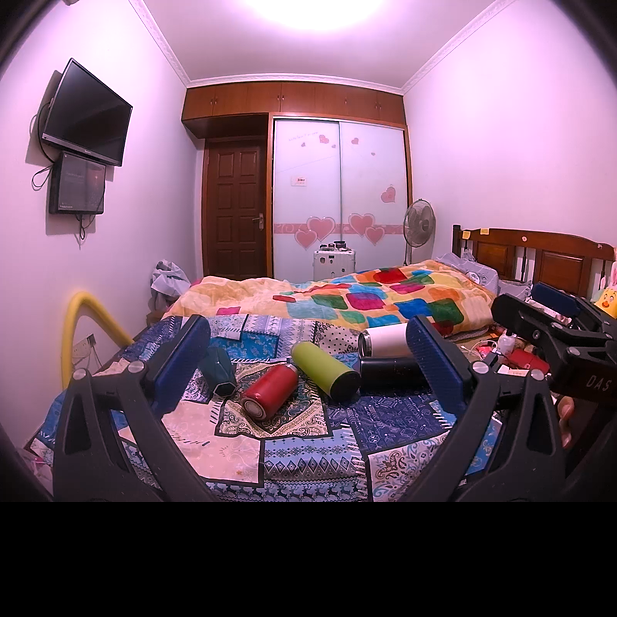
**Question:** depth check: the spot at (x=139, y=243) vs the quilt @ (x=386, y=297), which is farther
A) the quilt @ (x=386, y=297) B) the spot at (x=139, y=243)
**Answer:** B

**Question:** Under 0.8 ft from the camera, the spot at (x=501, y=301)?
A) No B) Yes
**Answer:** B

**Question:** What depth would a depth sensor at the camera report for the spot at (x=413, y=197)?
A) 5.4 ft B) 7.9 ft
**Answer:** B

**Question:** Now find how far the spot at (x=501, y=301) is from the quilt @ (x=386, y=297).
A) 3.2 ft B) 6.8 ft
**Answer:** A

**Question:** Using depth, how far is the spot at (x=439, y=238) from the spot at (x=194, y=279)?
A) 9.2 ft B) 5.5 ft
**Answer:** A

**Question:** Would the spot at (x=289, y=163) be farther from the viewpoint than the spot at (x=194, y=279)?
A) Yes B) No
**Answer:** B

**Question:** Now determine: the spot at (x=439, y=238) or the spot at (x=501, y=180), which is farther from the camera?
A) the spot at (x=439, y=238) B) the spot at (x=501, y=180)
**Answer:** A

